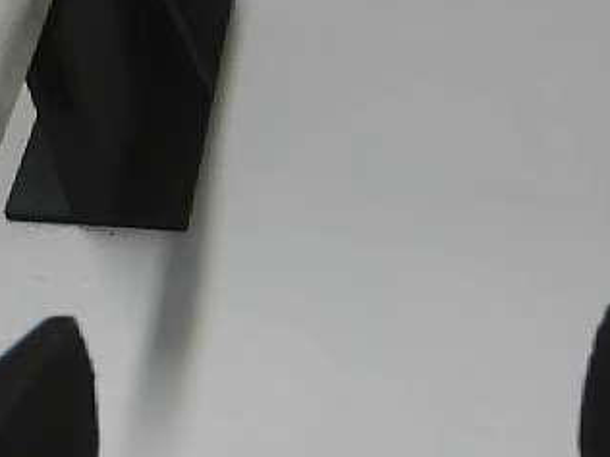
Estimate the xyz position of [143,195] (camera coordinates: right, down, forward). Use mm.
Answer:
(-69, -14, 411)

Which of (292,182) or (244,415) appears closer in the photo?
(244,415)

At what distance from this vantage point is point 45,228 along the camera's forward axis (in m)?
0.409

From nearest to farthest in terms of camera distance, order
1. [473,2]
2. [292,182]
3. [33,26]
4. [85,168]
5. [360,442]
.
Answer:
[33,26] < [360,442] < [85,168] < [292,182] < [473,2]

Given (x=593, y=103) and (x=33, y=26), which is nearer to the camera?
(x=33, y=26)

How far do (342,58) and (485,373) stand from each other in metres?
0.178

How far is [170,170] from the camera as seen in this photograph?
1.372 ft

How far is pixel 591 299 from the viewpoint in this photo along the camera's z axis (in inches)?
15.17

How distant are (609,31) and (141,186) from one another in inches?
9.75

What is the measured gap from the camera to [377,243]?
0.402 metres

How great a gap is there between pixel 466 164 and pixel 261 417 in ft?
0.491

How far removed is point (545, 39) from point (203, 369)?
24.2cm

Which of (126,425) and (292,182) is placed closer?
(126,425)

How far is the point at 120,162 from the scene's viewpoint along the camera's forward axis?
40.4 centimetres

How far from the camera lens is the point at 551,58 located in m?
0.464

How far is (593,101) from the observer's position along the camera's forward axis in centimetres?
44.8

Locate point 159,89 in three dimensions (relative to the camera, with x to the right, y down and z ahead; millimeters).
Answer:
(-67, -64, 436)

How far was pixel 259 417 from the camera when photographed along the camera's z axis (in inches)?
14.09

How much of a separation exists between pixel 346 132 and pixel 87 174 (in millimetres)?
120

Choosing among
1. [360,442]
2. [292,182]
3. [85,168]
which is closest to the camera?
[360,442]

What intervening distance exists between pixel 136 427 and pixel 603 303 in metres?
0.190

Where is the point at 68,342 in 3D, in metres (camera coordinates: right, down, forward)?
(-0.027, 0.013, 0.111)

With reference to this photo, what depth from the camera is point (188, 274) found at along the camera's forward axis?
394 mm
